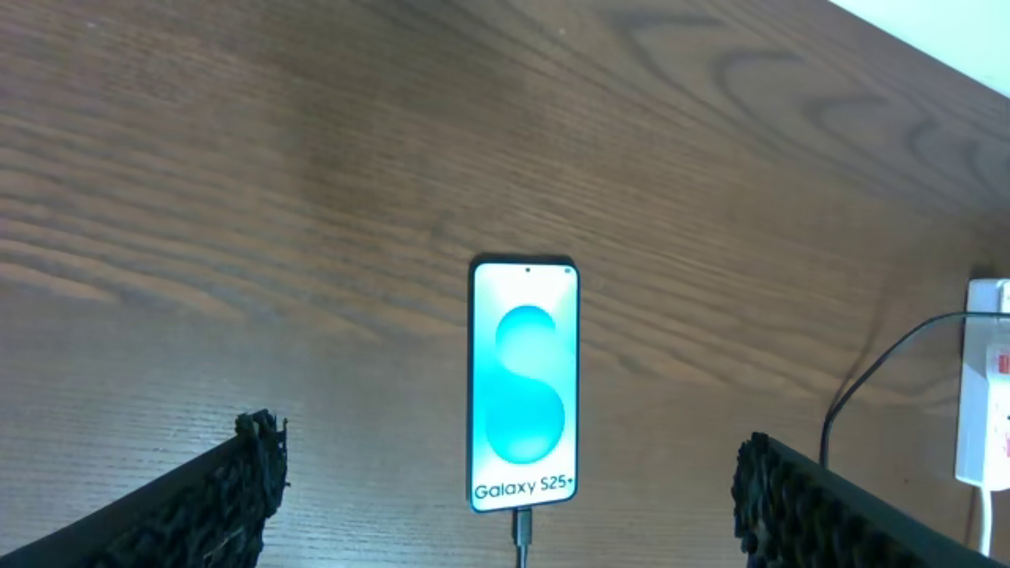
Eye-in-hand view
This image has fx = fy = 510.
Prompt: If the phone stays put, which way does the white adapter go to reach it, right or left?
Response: Left.

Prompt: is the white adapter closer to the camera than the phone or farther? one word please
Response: Farther.

